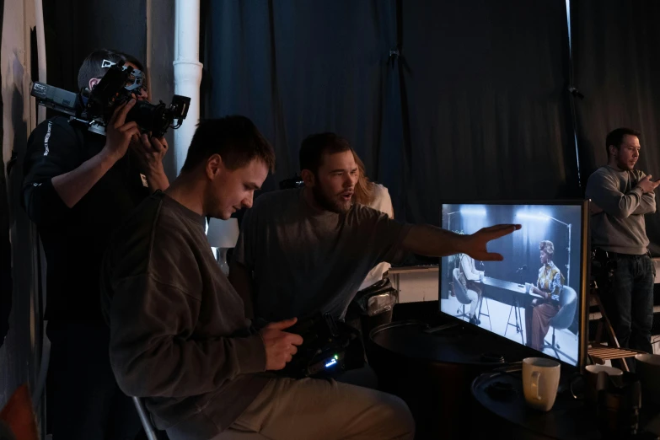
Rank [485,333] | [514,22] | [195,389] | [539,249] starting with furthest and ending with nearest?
[514,22] → [485,333] → [539,249] → [195,389]

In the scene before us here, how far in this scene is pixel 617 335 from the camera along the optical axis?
3.21m

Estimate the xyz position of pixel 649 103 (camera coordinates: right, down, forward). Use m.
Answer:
(2.49, -0.91, 3.93)

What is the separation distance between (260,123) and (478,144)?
1.48m

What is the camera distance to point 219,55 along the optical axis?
2.82 m

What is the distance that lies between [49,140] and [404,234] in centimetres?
114

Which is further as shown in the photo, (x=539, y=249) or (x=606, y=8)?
(x=606, y=8)

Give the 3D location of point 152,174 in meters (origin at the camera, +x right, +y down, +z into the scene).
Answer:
(-0.58, -0.15, 1.65)

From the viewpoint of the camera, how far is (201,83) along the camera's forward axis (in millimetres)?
2771

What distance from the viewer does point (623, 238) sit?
10.7 ft

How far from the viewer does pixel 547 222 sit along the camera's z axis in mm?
1381

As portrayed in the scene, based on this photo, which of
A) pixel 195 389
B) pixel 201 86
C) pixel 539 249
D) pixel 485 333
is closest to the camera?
pixel 195 389

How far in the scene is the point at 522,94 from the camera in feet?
11.4

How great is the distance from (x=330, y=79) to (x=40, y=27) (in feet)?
5.14

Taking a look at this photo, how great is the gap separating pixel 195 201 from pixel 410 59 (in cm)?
235

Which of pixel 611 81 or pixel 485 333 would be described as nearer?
pixel 485 333

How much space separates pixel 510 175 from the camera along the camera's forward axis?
346 cm

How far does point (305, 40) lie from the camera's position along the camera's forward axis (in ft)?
9.66

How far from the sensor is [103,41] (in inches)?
95.6

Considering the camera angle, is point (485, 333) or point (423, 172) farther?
point (423, 172)

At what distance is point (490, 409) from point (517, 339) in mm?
379

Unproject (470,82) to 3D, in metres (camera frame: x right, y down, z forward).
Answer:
(0.93, -0.91, 3.33)

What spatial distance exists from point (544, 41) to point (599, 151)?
0.90 metres
